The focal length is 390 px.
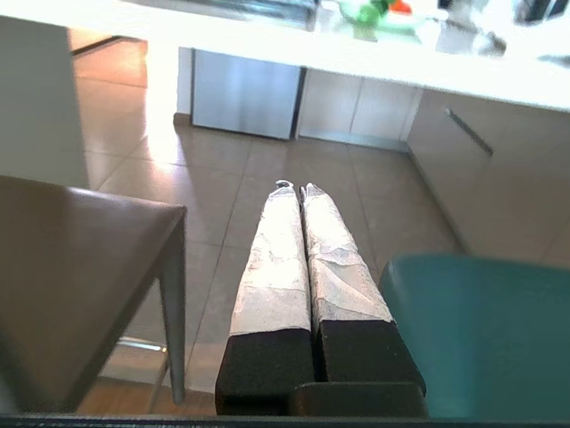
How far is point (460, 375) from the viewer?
14.98 inches

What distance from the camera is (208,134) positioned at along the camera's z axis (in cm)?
227.7

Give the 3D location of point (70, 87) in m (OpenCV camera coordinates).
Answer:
(-0.654, -0.387, 1.138)

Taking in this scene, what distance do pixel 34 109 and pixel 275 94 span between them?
4.847ft

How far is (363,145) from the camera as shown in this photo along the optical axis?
2470 millimetres

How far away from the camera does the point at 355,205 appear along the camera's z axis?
1.866 m

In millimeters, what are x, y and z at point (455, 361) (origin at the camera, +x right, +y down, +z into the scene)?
(173, 149, 395)

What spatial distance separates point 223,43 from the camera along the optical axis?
503mm

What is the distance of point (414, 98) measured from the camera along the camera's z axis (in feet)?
7.557

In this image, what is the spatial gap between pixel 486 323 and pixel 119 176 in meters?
1.692

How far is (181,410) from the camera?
921mm

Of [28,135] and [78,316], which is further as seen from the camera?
[28,135]

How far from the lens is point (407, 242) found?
5.482ft

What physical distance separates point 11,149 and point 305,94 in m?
1.716

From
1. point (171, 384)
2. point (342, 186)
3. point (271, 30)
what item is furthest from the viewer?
point (342, 186)

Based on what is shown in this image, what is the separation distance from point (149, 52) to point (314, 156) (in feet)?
7.053

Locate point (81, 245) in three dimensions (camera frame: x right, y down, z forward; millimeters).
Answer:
(-275, 43, 505)

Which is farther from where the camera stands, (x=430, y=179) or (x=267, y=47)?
(x=430, y=179)

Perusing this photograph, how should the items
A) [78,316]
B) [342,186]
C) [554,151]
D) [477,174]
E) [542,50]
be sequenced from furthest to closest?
[342,186] > [477,174] > [554,151] > [542,50] > [78,316]

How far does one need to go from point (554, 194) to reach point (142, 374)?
123.9 cm

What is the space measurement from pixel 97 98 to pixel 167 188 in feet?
4.008

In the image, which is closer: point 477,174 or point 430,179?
point 477,174

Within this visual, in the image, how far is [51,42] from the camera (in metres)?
1.010
